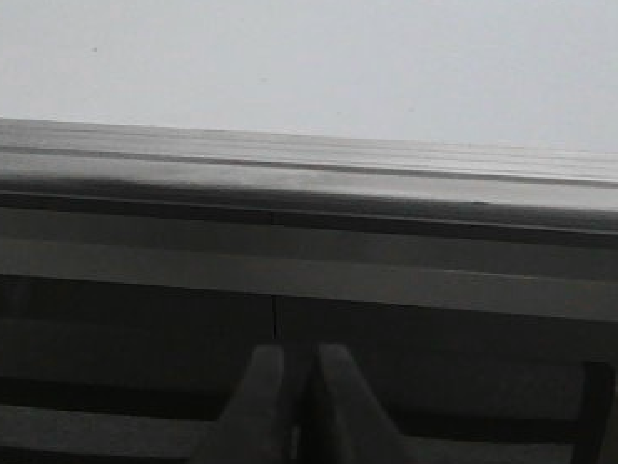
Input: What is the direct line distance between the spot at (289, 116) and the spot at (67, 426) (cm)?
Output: 20.3
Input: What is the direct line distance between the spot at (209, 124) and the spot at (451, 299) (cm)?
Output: 8.8
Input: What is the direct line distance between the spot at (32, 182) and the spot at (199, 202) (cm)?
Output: 5.0
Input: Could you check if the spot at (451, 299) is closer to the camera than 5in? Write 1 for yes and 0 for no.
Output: 0
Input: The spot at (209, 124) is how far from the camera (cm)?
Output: 24.2
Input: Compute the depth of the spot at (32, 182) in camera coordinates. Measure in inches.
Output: 9.5
